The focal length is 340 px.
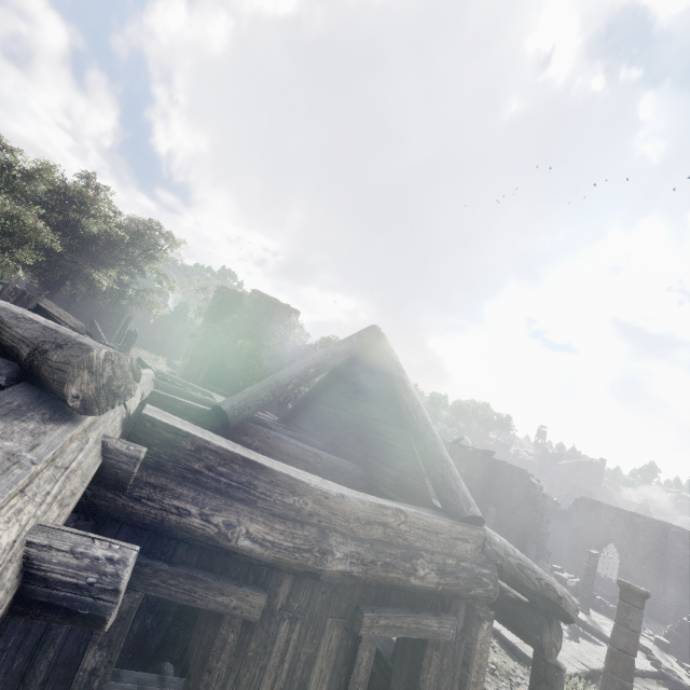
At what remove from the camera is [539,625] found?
17.0 feet

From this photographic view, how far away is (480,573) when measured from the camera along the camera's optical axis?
429 cm

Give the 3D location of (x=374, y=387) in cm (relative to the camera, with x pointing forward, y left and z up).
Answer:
(798, -69, -98)

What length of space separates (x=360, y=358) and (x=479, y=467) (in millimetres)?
25591

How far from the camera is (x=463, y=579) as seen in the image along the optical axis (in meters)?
4.13

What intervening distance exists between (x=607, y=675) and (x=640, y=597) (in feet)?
6.28

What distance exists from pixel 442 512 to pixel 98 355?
4374 millimetres

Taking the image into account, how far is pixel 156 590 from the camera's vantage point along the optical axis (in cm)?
282

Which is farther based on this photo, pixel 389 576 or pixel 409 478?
pixel 409 478

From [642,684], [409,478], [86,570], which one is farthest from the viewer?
[642,684]

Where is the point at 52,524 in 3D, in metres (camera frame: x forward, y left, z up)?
(1.49, 1.26, -0.77)

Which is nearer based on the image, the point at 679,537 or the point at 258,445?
the point at 258,445

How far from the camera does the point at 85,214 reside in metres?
14.6

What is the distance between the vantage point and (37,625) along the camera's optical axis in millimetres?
2463

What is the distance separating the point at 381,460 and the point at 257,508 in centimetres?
364

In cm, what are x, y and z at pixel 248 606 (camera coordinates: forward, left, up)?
(308, 86, -234)

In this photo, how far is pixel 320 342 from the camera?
20406 millimetres

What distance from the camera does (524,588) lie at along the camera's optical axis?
4.79 metres

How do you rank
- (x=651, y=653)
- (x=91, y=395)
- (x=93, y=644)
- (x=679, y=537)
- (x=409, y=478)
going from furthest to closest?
(x=679, y=537) → (x=651, y=653) → (x=409, y=478) → (x=93, y=644) → (x=91, y=395)

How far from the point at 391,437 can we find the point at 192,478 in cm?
420

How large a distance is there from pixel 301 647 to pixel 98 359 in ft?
10.7

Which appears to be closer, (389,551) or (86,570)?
(86,570)

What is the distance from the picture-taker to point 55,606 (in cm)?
134
